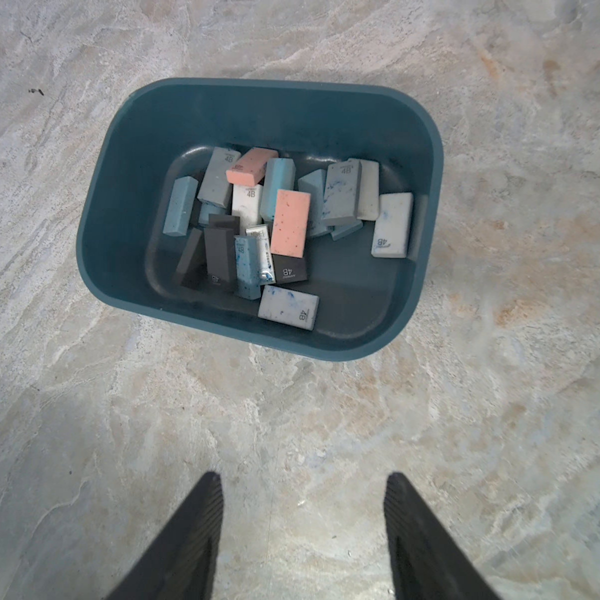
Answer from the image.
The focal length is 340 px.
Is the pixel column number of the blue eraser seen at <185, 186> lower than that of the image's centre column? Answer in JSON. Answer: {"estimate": "yes"}
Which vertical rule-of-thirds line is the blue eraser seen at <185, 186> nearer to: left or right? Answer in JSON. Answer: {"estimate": "left"}
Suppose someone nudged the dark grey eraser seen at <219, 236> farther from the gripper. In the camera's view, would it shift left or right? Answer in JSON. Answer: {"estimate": "left"}
